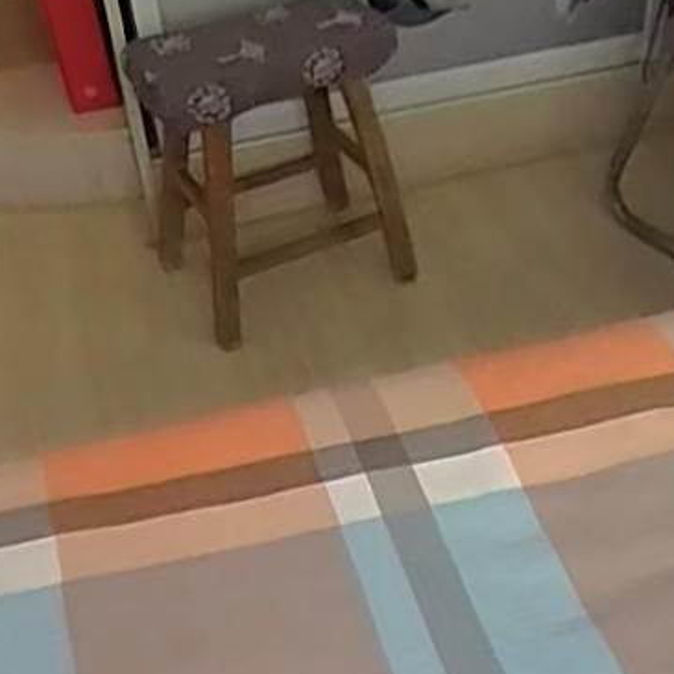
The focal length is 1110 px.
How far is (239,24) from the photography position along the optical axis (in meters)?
1.461

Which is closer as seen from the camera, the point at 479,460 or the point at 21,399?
the point at 479,460

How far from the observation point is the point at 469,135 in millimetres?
1840

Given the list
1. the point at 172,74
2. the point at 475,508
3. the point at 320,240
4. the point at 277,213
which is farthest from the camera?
the point at 277,213

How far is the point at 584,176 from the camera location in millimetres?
1872

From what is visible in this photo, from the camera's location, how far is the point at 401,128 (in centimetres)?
180.9

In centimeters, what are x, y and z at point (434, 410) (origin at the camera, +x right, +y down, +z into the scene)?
(6.9, 5.2, 79.1)

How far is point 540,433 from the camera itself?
0.784 m

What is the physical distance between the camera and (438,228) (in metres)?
1.892

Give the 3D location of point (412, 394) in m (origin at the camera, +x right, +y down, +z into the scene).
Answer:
(0.055, 0.041, 0.806)

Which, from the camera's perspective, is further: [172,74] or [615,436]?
[172,74]

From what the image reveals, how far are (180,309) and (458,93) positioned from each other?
57.2 cm

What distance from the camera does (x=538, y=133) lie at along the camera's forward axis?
6.083 feet

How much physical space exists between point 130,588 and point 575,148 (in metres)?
1.366

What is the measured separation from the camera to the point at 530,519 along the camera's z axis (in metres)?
0.736

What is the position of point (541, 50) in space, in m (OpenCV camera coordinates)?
(0.336, -0.469, 1.811)

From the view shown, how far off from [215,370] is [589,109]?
75.3cm

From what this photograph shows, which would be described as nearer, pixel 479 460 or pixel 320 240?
pixel 479 460

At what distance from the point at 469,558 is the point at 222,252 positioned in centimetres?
97.4

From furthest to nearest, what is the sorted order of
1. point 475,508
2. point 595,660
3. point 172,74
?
1. point 172,74
2. point 475,508
3. point 595,660

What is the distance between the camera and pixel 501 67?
71.15 inches

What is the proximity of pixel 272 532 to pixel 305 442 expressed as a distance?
76 mm

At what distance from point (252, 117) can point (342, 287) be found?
31.1 centimetres
